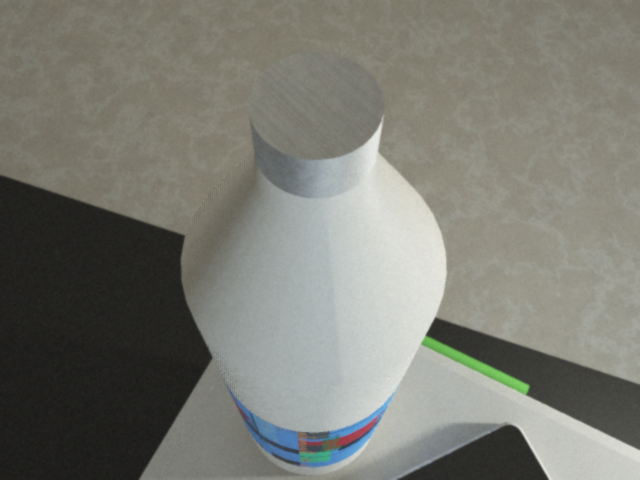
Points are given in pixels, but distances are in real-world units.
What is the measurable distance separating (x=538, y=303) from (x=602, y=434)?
1172 millimetres

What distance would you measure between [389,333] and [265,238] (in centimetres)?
5.0

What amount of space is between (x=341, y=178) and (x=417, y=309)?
0.215ft

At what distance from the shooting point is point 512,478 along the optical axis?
0.388 meters

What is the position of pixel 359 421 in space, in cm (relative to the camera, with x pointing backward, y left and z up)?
(-26.0, -1.6, -7.6)

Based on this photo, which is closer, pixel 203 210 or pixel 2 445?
pixel 203 210

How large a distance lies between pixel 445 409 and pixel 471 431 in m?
0.021

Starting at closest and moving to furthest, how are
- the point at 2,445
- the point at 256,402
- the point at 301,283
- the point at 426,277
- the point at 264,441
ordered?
the point at 301,283
the point at 426,277
the point at 256,402
the point at 264,441
the point at 2,445

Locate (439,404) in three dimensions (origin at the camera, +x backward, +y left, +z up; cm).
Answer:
(-41.7, -8.0, -11.0)

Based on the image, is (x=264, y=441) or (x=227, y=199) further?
(x=264, y=441)

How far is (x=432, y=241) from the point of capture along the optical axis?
19.6 centimetres

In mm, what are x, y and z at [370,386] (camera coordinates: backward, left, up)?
(-204, -17, -48)

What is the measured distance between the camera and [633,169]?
172.2cm

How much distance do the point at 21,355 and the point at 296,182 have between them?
74.9cm

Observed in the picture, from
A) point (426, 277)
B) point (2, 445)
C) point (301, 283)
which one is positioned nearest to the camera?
point (301, 283)

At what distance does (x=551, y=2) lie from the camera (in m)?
2.007

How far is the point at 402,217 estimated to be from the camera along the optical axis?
0.174 metres

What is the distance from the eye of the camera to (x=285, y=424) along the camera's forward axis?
24.9 centimetres

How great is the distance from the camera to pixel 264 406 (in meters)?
0.230

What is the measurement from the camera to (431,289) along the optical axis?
0.636 ft

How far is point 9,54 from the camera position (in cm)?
187.5

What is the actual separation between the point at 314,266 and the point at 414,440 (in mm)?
281
